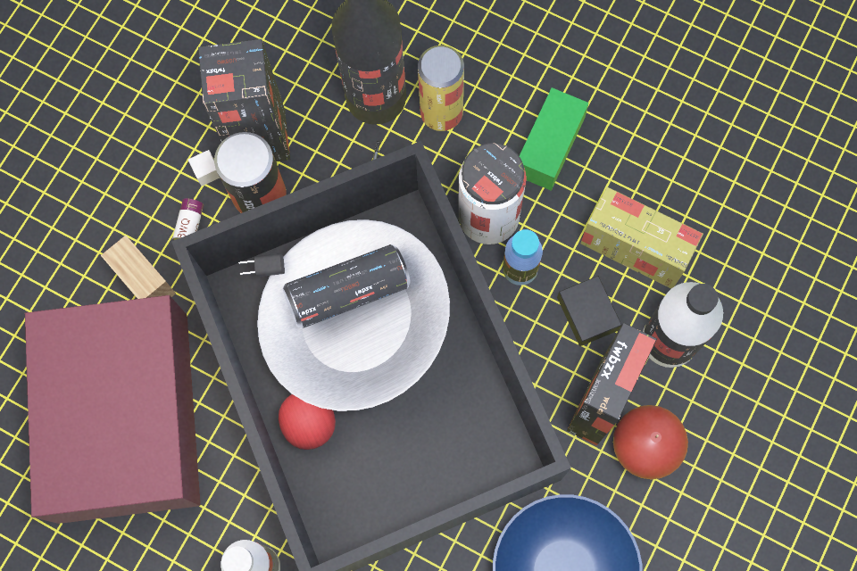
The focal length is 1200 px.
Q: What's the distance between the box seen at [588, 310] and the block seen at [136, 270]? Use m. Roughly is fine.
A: 0.5 m
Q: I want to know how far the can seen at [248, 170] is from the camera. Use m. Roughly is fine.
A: 1.3 m
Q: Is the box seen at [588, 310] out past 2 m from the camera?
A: no
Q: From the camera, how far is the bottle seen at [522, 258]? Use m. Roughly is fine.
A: 1.3 m
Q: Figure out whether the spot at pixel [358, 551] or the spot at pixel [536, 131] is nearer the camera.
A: the spot at pixel [358, 551]
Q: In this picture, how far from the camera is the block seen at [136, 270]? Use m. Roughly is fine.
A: 1.4 m
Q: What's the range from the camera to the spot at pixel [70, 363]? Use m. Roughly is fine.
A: 1.3 m
